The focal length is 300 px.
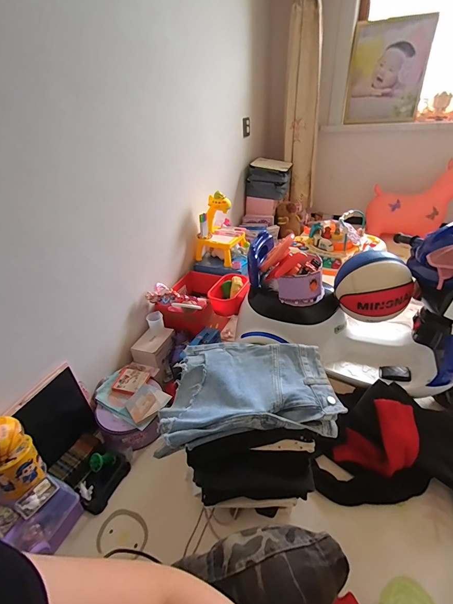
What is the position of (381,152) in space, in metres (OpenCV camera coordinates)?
(0.990, -0.956, 1.904)

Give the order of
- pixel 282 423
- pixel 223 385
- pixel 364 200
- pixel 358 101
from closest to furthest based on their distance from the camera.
pixel 282 423, pixel 223 385, pixel 358 101, pixel 364 200

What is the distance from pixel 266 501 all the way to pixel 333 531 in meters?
0.185

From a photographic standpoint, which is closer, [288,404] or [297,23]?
[288,404]

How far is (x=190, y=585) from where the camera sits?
281 mm

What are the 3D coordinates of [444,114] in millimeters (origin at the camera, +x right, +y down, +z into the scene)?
(1235, -1061, 1678)

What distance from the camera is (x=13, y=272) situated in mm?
626

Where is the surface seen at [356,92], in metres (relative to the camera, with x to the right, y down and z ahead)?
(0.777, -1.251, 1.772)

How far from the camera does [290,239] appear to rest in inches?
33.41

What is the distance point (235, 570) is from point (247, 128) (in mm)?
1756

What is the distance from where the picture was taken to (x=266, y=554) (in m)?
0.322

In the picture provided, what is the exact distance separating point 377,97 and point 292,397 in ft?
6.434

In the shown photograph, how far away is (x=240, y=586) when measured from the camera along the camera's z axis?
30.8 centimetres

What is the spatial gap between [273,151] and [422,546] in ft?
6.841

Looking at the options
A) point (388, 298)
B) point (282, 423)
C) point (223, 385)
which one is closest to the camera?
point (282, 423)

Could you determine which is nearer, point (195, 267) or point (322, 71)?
point (195, 267)

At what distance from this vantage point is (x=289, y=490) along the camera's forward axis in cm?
67.2

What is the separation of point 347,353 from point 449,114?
5.476 ft

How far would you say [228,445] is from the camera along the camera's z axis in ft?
1.906

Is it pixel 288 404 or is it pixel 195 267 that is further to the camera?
pixel 195 267

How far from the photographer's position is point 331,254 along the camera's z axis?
1194 millimetres

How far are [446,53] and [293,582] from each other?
2.555 metres

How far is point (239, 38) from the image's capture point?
1.241 meters
